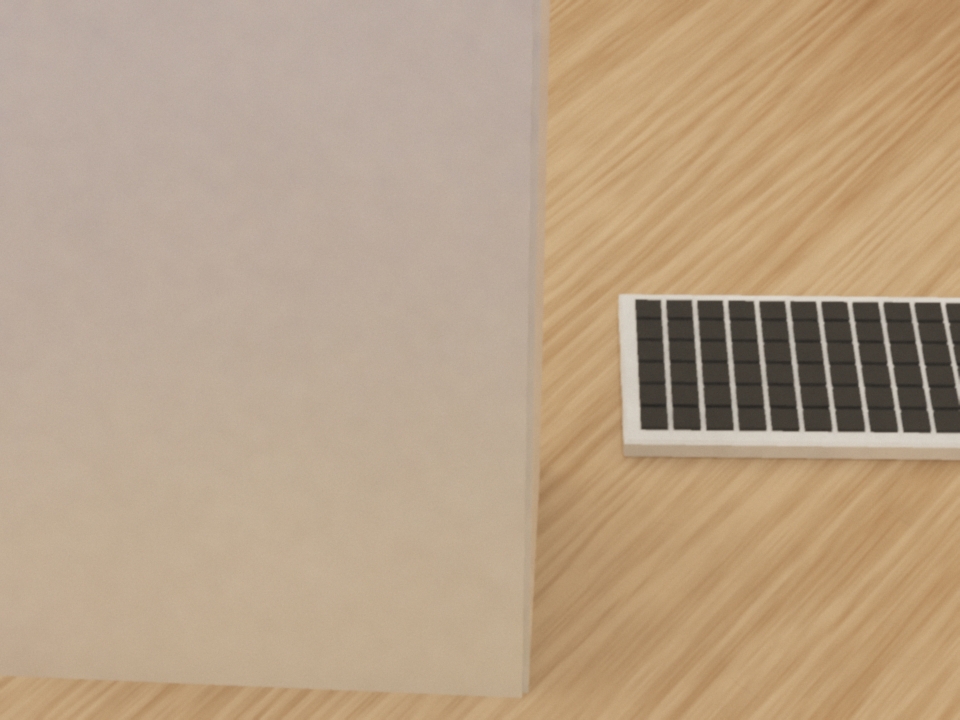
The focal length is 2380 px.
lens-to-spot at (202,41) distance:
38.4 inches
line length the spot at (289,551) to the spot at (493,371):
6.5 inches
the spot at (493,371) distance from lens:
43.1 inches
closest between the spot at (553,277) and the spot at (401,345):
The spot at (401,345)
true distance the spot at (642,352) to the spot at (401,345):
14.3 inches
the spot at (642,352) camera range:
56.1 inches
